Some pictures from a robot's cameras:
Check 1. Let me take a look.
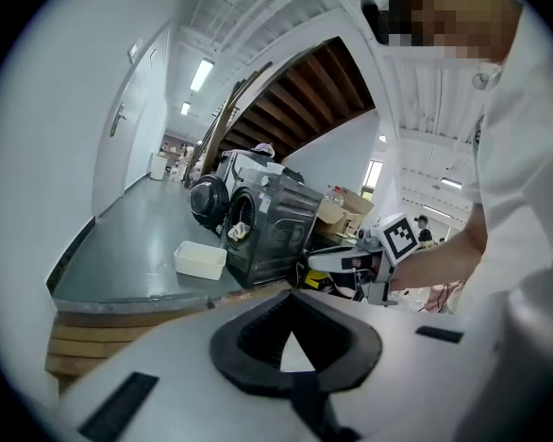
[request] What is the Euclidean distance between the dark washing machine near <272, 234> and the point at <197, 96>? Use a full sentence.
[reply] The direct distance between the dark washing machine near <272, 234> and the point at <197, 96> works out to 4427 mm.
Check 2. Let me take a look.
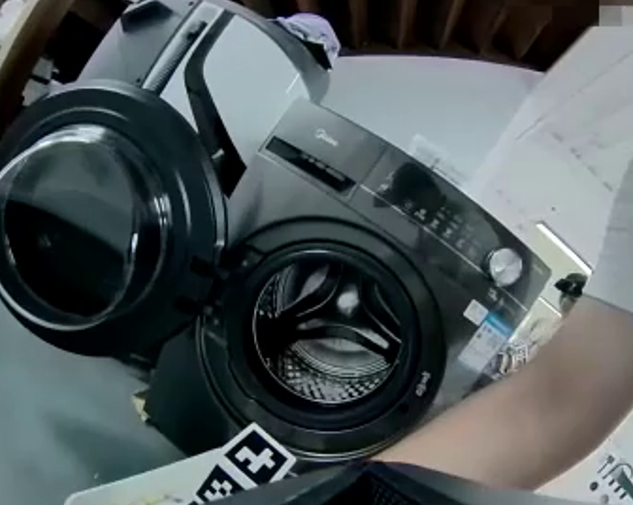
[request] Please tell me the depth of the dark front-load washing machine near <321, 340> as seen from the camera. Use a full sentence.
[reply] The distance from the camera to the dark front-load washing machine near <321, 340> is 979 mm.
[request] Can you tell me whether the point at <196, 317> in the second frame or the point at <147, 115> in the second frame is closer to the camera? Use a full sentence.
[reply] Weighing the point at <196, 317> in the second frame against the point at <147, 115> in the second frame for camera distance, the nearer is the point at <147, 115> in the second frame.
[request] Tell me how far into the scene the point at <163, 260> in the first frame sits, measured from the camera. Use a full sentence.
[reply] The point at <163, 260> in the first frame has a depth from the camera of 949 mm.
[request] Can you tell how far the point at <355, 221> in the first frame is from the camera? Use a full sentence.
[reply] The point at <355, 221> in the first frame sits 1436 mm from the camera.
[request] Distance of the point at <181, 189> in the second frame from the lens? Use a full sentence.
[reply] The range from the camera to the point at <181, 189> in the second frame is 456 mm.
